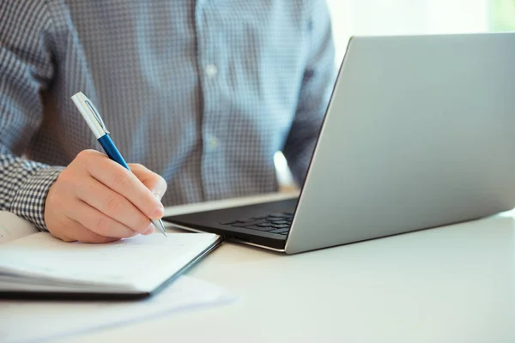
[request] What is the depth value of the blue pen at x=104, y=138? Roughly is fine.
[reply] 29 inches
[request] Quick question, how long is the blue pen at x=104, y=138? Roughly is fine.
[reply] 5 inches
